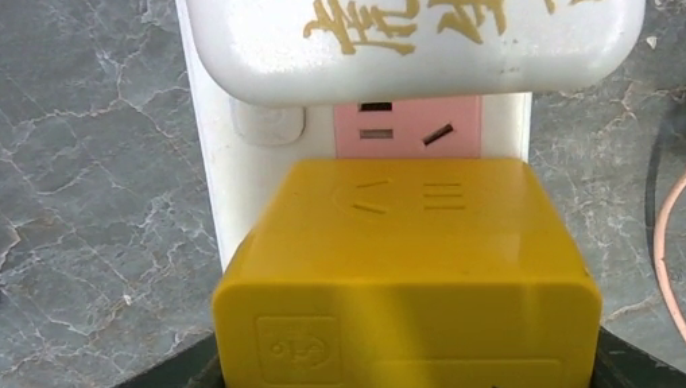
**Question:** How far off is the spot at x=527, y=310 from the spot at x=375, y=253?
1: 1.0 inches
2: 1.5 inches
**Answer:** 1

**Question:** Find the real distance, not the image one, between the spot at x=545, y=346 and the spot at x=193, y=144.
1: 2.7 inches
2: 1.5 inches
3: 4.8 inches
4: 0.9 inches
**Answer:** 3

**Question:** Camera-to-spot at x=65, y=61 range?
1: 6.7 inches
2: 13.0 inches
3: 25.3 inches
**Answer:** 1

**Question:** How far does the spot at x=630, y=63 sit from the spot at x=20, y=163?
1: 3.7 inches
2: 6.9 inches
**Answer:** 2

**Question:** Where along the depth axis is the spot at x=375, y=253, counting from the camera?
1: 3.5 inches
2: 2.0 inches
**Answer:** 1

